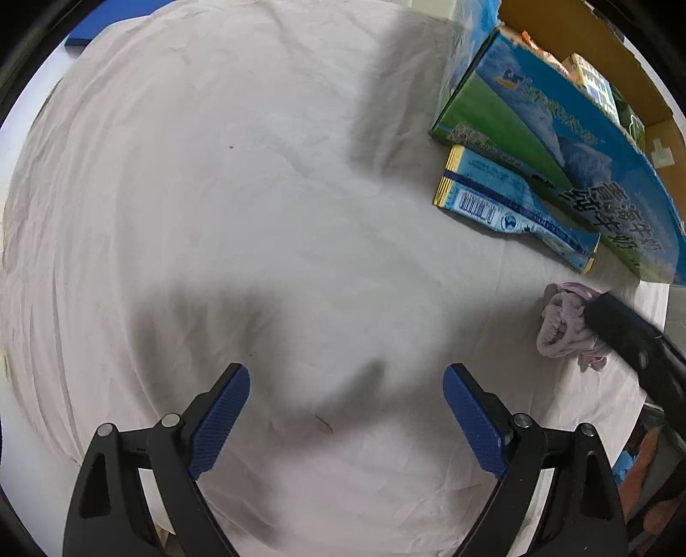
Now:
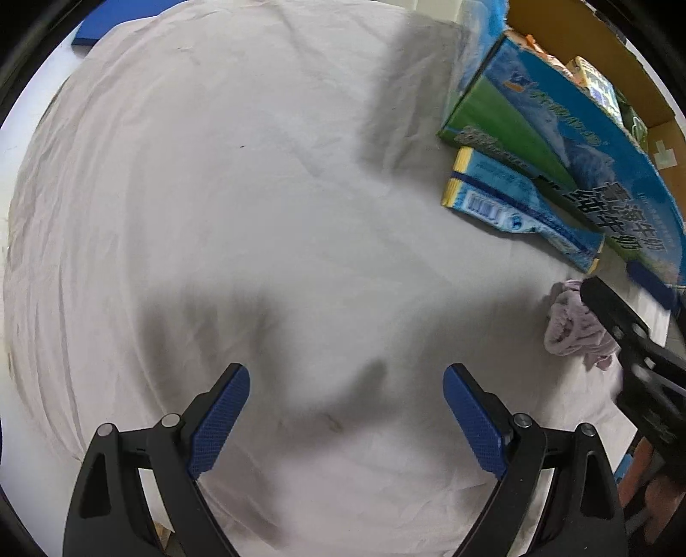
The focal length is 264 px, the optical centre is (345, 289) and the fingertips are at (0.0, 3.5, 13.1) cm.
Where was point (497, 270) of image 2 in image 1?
[492, 271]
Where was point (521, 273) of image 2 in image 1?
[515, 274]
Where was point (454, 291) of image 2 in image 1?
[448, 291]
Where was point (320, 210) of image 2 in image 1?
[309, 209]
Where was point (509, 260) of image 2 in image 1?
[503, 261]
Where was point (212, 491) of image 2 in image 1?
[206, 493]
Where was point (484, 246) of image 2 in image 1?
[477, 246]
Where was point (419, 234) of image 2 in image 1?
[410, 234]
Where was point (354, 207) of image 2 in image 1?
[343, 207]
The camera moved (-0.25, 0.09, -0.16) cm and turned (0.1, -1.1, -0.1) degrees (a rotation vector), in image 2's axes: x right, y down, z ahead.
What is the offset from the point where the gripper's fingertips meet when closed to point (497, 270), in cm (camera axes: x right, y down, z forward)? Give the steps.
Same point in image 1: (492, 271)
Lens distortion: too large to triangulate
Estimated depth ~ 17.2 cm
Right of the camera ~ 11.4 cm
Down from the camera ~ -1.4 cm
Offset = (right, down, depth) - fingertips = (11.4, -1.4, 17.2) - (0.0, 3.5, 13.1) = (11.4, -4.9, 4.1) cm
Between the fingers? no
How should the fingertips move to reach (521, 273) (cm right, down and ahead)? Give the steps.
Same point in image 1: (515, 274)
Lens distortion: too large to triangulate
Estimated depth ~ 17.3 cm
Right of the camera ~ 13.8 cm
Down from the camera ~ -1.3 cm
Offset = (right, down, depth) - fingertips = (13.8, -1.3, 17.3) - (0.0, 3.5, 13.1) = (13.8, -4.8, 4.2) cm
Between the fingers? no
